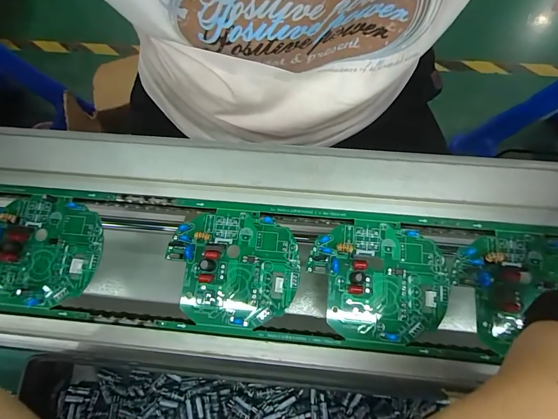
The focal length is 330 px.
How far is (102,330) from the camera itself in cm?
23.0

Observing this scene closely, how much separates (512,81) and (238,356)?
1382 mm

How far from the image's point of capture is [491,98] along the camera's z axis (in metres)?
1.202

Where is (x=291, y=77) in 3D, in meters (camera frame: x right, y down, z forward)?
(0.011, -0.112, 0.275)

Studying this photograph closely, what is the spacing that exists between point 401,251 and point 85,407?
9.00 inches

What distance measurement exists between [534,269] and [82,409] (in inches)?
12.23

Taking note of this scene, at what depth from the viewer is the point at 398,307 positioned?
0.756 ft

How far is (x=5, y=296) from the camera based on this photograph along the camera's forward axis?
244 mm

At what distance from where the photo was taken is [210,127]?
1.253ft

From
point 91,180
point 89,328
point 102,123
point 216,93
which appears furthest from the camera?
point 102,123

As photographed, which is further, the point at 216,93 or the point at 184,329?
the point at 216,93

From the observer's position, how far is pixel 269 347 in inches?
8.77

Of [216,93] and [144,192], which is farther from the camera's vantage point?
[216,93]

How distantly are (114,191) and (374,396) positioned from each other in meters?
0.232

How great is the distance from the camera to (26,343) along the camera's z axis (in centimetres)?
21.8

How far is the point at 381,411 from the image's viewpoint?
19.3 centimetres

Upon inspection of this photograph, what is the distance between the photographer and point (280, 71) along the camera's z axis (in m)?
0.271

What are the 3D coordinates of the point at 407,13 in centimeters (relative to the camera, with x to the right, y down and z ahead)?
(8.5, -12.9, 21.3)

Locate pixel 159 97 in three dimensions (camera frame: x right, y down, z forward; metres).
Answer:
(-0.151, -0.142, 0.410)

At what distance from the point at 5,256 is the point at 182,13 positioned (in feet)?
0.703

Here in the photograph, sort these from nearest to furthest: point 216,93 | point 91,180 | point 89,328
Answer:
1. point 89,328
2. point 91,180
3. point 216,93

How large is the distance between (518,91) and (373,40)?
121.9 cm
